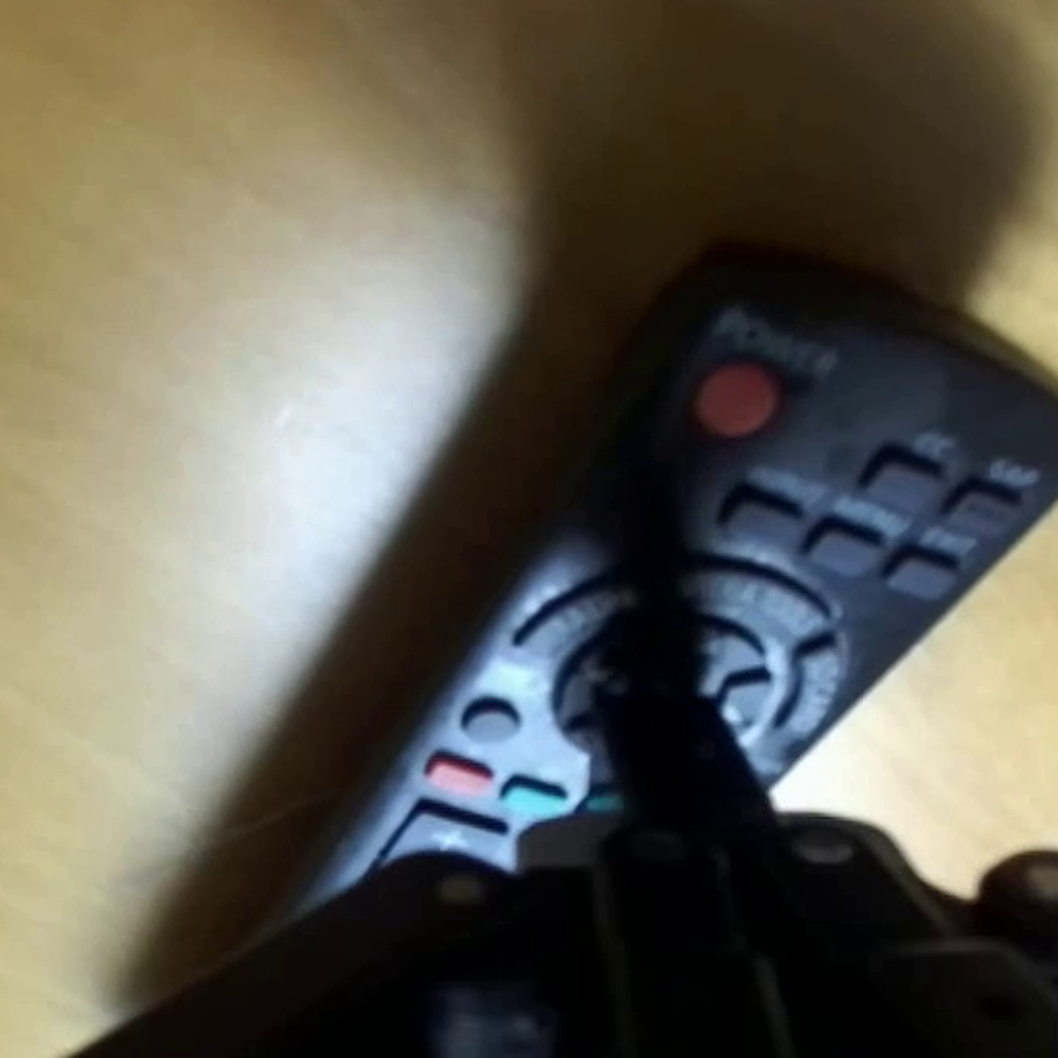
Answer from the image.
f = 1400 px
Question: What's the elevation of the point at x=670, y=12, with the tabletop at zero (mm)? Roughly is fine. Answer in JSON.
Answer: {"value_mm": 0}

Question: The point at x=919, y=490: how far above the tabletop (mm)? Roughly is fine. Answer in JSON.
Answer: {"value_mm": 25}

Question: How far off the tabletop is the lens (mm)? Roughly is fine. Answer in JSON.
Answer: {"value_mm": 136}

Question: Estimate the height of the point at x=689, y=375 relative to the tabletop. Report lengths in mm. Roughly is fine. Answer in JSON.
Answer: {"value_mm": 22}

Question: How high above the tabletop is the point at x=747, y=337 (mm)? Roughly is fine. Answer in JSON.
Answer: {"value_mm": 23}

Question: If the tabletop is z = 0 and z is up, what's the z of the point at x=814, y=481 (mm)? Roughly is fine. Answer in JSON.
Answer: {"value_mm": 24}

